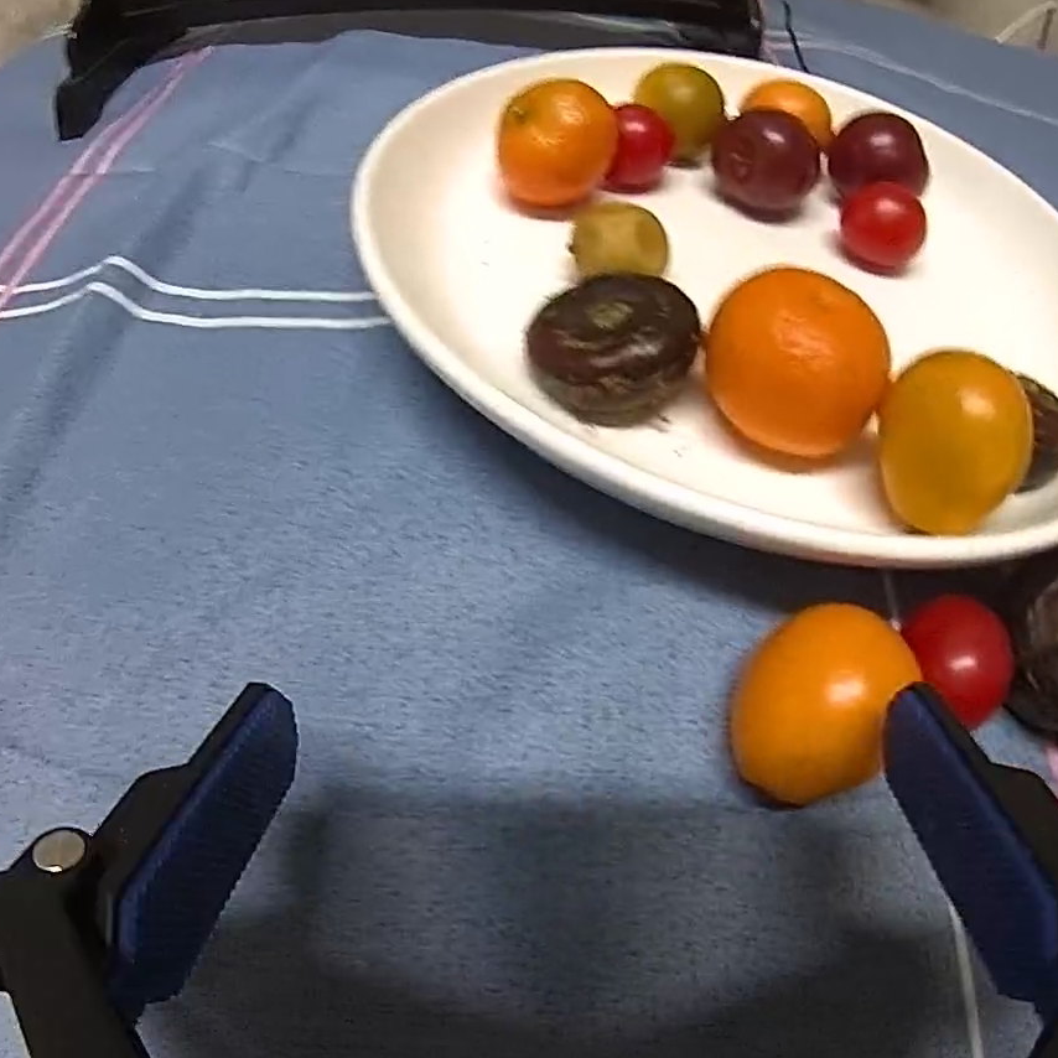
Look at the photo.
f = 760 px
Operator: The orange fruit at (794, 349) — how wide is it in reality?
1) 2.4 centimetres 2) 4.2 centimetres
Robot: 2
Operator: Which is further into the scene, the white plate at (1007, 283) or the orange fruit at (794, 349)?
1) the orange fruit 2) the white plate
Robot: 2
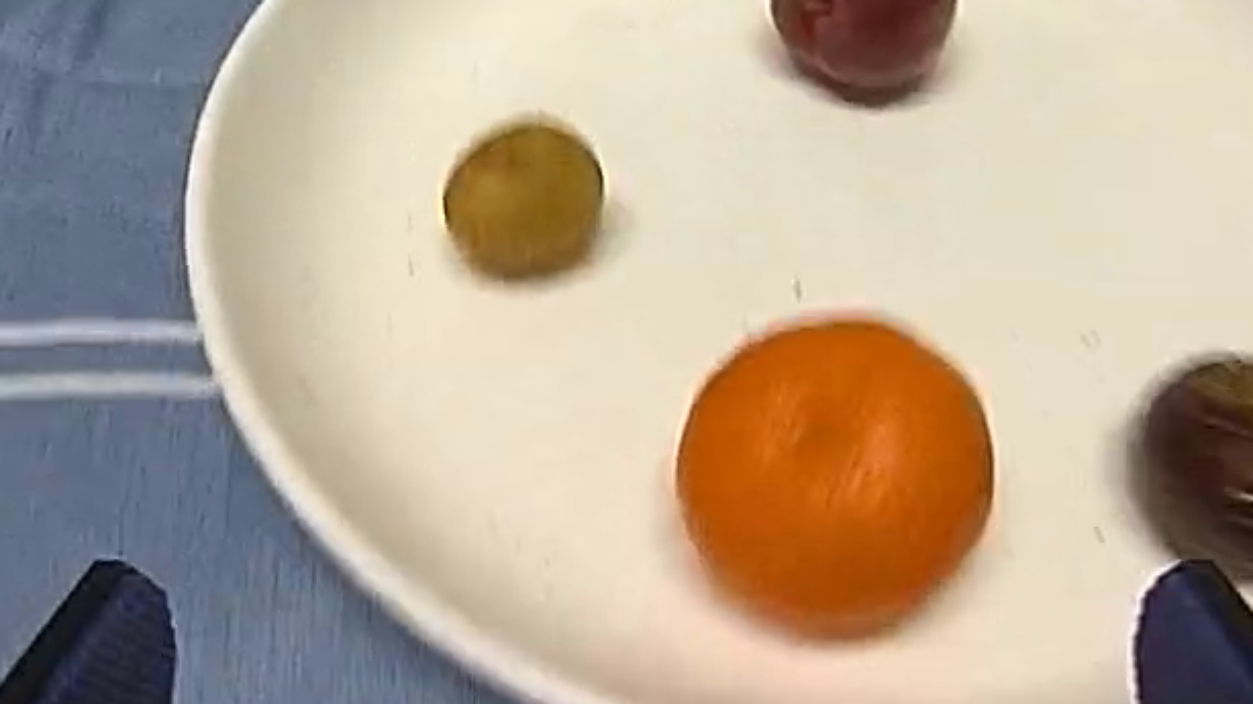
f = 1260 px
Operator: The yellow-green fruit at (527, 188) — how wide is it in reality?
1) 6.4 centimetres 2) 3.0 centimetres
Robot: 2
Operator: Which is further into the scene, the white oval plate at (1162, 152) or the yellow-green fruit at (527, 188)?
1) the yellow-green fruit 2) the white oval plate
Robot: 2
